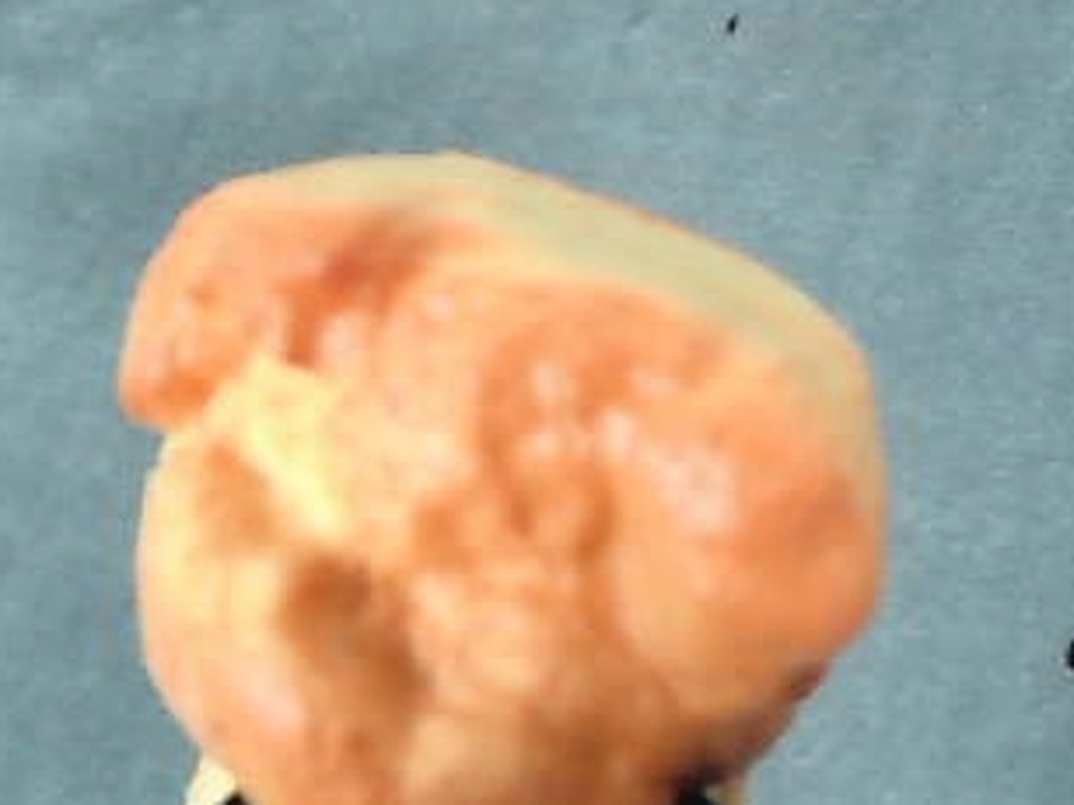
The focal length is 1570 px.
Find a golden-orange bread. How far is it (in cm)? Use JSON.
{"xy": [516, 519], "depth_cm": 9.0}
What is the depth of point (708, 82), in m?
0.37
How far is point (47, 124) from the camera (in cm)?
44.9
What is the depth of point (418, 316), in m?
0.10
